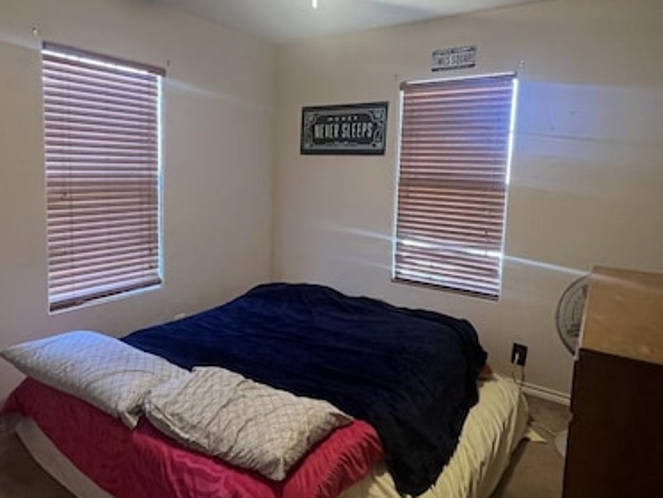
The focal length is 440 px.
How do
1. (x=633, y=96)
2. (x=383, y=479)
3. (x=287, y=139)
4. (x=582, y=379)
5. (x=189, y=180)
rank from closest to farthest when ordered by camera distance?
1. (x=582, y=379)
2. (x=383, y=479)
3. (x=633, y=96)
4. (x=189, y=180)
5. (x=287, y=139)

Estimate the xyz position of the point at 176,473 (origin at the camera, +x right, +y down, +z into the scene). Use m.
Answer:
(-0.50, 0.70, 1.39)

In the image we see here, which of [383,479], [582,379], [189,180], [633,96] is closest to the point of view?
[582,379]

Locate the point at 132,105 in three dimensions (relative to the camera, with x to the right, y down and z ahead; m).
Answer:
(-1.30, -0.93, 2.64)

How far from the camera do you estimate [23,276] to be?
7.31 feet

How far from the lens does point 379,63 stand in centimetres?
323

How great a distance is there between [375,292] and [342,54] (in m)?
1.88

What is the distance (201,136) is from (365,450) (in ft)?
7.92

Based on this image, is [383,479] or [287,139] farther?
[287,139]

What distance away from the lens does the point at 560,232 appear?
2840mm

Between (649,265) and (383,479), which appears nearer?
(383,479)

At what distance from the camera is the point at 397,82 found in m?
3.18

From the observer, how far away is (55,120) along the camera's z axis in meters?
2.26

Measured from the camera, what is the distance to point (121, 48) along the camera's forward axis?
249 cm

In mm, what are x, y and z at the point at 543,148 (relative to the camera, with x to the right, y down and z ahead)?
(1266, -635, 2813)

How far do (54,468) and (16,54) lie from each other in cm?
201

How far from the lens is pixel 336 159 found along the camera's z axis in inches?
138

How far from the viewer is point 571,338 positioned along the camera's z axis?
7.21ft

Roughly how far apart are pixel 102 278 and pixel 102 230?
30 cm

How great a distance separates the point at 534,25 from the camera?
2.74 meters

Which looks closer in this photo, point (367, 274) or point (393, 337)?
point (393, 337)

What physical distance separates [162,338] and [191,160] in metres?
1.39

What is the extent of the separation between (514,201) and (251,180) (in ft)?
6.44
